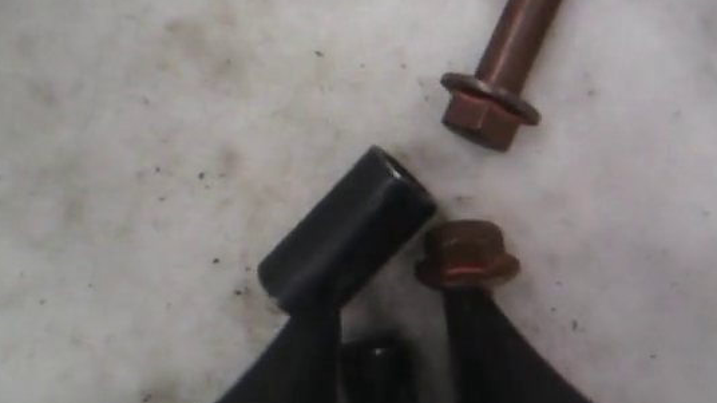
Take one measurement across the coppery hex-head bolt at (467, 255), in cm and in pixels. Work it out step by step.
Actual span ≈ 1.7 cm
Endpoints: (426, 255), (510, 255)
Span in the image = 510 - 426 = 84 px
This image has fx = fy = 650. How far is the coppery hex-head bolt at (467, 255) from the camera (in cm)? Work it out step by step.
Depth = focal length · actual span / span in the image = 650 · 1.7 / 84 = 13.2 cm
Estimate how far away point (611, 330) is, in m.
0.138
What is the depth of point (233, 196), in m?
0.135
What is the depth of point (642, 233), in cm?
13.7
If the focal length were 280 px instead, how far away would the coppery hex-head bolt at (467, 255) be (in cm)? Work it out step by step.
Depth = focal length · actual span / span in the image = 280 · 1.7 / 84 = 5.7 cm
